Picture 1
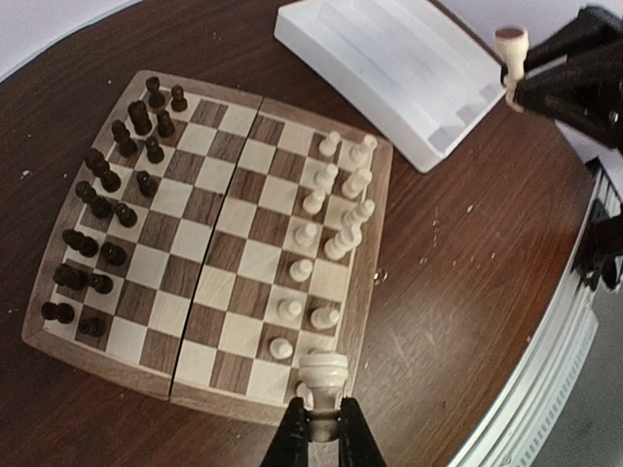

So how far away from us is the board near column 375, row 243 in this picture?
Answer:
Its depth is about 0.294 m.
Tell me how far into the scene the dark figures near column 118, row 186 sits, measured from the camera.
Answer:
Roughly 0.242 m from the viewpoint.
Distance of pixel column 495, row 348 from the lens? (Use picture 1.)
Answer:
That's 0.329 m.
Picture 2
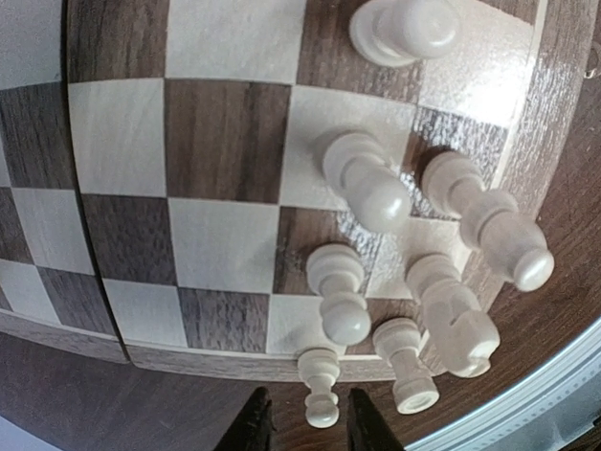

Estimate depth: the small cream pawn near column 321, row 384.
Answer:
Somewhere near 0.098 m.
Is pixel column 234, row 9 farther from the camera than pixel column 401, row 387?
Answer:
No
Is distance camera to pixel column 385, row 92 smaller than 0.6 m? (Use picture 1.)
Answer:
Yes
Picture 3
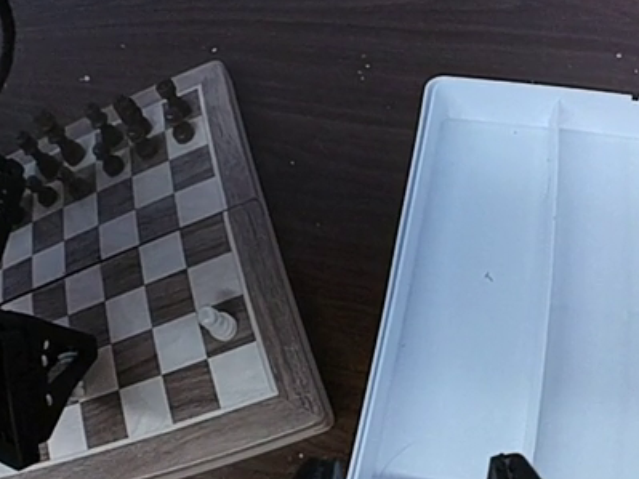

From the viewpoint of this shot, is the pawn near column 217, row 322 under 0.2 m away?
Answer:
No
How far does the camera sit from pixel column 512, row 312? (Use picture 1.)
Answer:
I'd say 0.348 m.
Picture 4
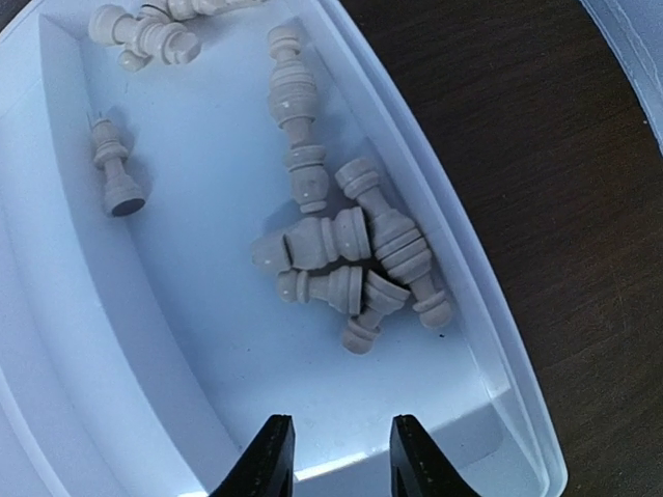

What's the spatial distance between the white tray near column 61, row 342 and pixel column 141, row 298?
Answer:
About 0.066 m, straight-line.
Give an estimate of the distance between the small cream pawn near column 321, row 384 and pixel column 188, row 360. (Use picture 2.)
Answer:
Somewhere around 0.054 m.
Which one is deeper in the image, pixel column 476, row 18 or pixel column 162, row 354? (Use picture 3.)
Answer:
It would be pixel column 476, row 18.
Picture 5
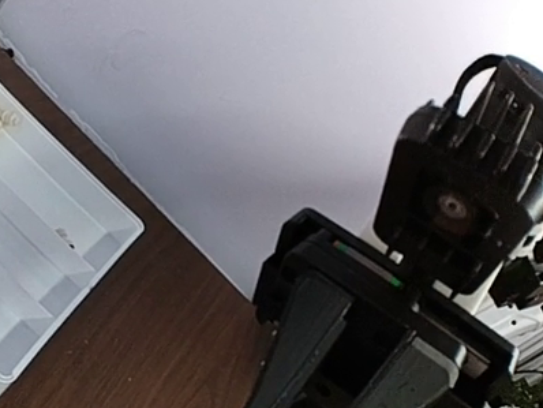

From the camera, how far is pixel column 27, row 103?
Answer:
Maybe 0.550 m.
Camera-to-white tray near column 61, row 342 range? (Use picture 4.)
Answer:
Around 0.130 m.
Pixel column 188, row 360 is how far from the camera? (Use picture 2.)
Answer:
The camera is 0.114 m from pixel column 188, row 360.
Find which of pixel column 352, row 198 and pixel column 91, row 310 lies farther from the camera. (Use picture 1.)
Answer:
That's pixel column 352, row 198.
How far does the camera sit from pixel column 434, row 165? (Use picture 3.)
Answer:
About 0.345 m.
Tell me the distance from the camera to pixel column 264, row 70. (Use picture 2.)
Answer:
Pixel column 264, row 70 sits about 0.066 m away.
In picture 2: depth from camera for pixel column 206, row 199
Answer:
About 0.081 m from the camera.
